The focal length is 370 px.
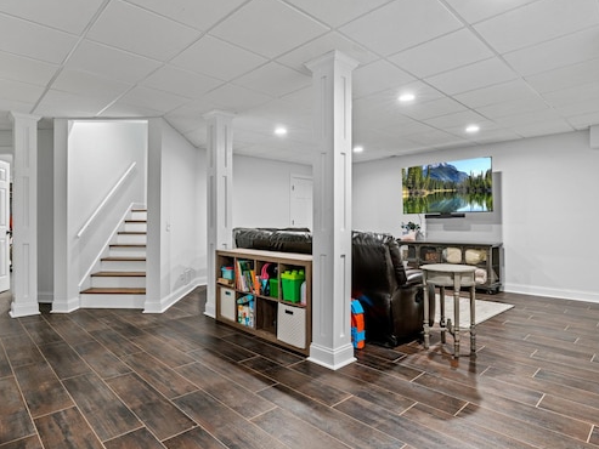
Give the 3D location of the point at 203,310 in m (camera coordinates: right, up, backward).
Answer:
(-1.23, -1.09, -4.56)

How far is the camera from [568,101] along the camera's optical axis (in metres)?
4.23

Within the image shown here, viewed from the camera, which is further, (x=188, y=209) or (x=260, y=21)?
(x=188, y=209)

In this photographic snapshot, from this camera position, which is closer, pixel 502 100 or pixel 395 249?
pixel 395 249

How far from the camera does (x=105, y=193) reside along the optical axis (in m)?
5.46

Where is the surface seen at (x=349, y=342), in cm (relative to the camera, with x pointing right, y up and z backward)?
(39, -96, -299)

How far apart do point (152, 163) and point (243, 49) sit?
225cm

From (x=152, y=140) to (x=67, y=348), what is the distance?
2.56 meters

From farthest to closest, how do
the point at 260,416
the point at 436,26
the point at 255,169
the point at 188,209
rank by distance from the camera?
the point at 255,169, the point at 188,209, the point at 436,26, the point at 260,416

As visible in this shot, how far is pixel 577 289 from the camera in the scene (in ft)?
18.3

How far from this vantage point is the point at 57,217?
4380 millimetres

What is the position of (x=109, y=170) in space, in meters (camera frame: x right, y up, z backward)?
(-3.01, 0.85, -5.62)

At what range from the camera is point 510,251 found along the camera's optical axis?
6.18 meters

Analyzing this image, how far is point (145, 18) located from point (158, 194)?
2.42 meters

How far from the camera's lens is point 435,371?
2.80m

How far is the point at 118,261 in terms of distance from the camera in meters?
5.11

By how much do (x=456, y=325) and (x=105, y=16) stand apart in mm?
3510

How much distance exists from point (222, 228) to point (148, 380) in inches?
82.8

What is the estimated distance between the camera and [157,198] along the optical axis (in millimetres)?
4409

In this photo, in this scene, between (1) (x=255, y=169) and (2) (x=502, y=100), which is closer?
(2) (x=502, y=100)

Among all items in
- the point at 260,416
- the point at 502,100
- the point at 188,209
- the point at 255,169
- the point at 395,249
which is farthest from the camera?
the point at 255,169

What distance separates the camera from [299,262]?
3096 mm

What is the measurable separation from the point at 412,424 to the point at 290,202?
6.30 meters
